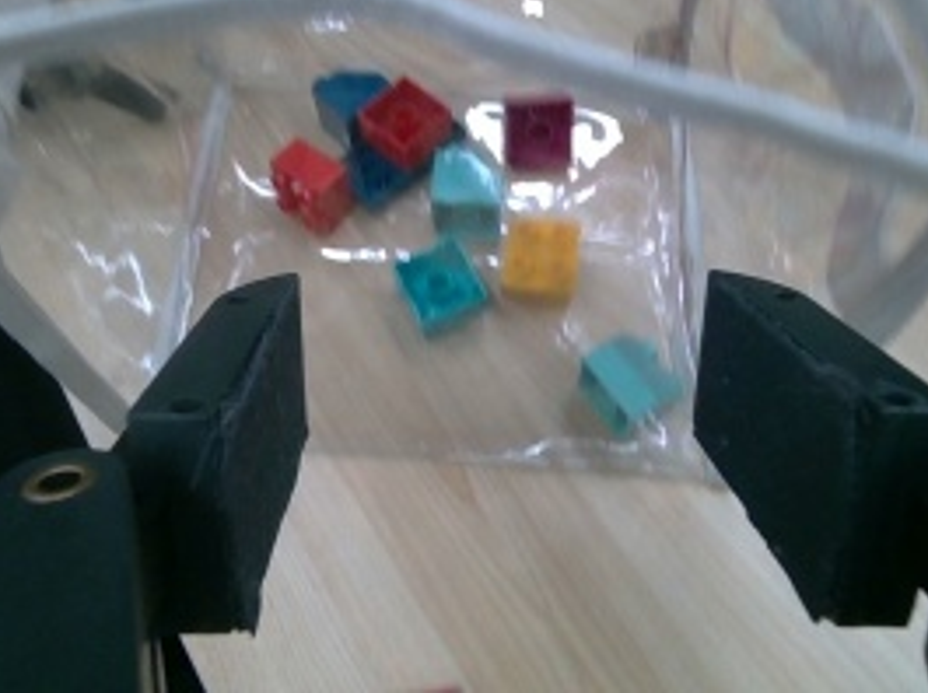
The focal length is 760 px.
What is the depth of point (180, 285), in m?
0.35
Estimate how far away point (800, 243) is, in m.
0.35
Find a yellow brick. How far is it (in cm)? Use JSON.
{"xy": [544, 243], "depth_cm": 33.4}
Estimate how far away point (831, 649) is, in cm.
27.6
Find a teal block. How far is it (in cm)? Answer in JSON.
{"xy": [632, 386], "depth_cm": 29.2}
